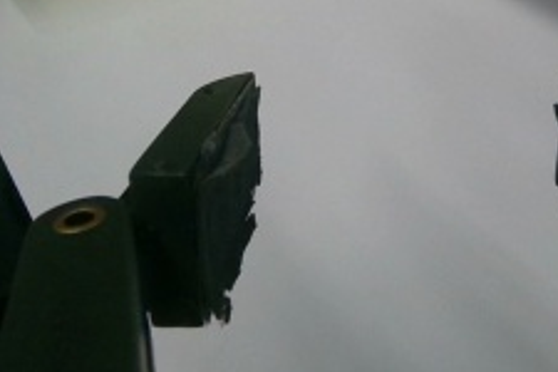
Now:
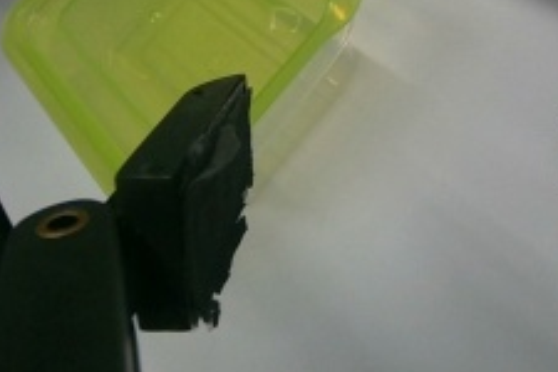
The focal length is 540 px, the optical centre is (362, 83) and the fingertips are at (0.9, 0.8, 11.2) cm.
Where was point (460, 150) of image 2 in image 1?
[452, 153]
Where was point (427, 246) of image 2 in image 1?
[418, 248]
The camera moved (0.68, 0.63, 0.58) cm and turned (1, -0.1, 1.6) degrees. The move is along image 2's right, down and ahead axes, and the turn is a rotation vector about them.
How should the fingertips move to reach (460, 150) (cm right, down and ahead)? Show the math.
Same point in image 1: (452, 153)
Lens distortion: too large to triangulate
Estimated depth ≈ 20.0 cm
Right of the camera = (x − centre x) × depth ÷ focal length = (460 − 362) × 20.0 ÷ 540 = 3.6 cm
Down from the camera = (y − centre y) × depth ÷ focal length = (150 − 83) × 20.0 ÷ 540 = 2.5 cm
Offset = (right, down, depth) − fingertips = (3.6, 2.5, 20.0) − (0.9, 0.8, 11.2) = (2.7, 1.7, 8.8) cm
Between the fingers? no
